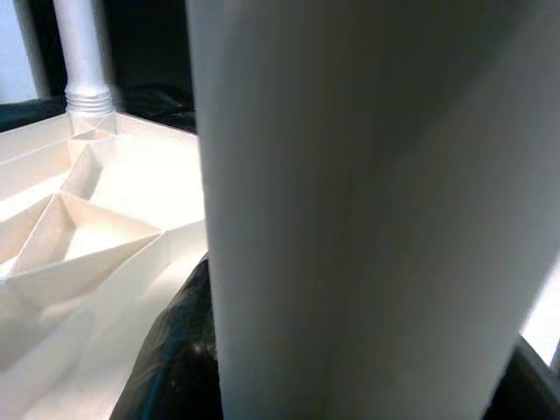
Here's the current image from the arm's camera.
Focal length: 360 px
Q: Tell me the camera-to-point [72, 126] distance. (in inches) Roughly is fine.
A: 15 in.
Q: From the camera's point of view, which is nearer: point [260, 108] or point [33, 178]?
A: Point [260, 108].
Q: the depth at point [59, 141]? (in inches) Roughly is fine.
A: 15 in.
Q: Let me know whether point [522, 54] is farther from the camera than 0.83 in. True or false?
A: True.
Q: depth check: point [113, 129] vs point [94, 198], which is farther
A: Point [113, 129].
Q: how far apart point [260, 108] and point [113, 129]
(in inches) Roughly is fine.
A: 17 in.
